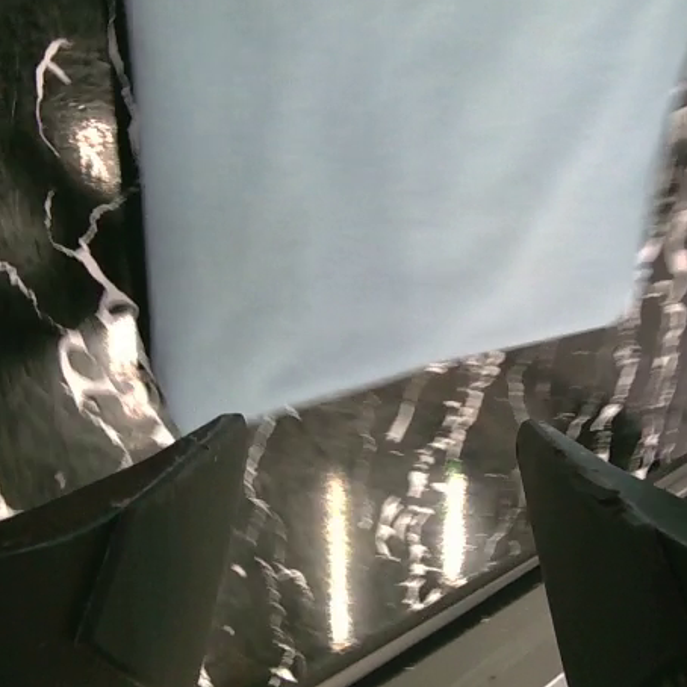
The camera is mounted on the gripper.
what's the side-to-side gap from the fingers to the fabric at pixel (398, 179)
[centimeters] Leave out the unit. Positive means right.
0.5

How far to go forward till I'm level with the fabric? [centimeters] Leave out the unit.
11.3

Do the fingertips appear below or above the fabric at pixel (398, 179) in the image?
below

